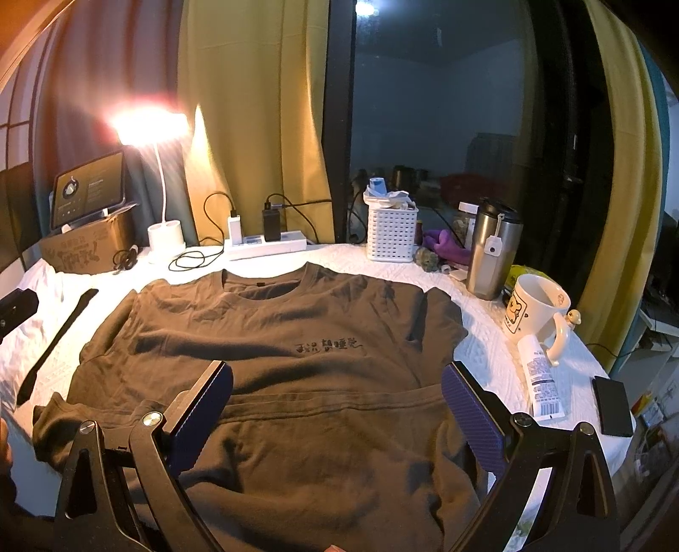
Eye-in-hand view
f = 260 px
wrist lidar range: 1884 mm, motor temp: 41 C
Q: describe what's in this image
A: A dark brownish shirt is laid out on a white-covered table in front of two black gripper jaws, with a lit lamp, a power strip, a white basket, a steel tumbler, a mug, a tube and a phone-like black object around it.
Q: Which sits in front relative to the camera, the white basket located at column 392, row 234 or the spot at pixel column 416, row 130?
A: white basket located at column 392, row 234
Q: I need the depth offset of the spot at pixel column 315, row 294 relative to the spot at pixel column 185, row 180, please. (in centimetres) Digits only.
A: -8.6
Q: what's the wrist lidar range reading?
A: The wrist lidar reads 1884 mm.
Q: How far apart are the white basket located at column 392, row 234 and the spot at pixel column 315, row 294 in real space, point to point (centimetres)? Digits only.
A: 20.8
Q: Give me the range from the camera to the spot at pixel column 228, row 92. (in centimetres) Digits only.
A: 38.3
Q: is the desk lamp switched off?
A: No, it's on.
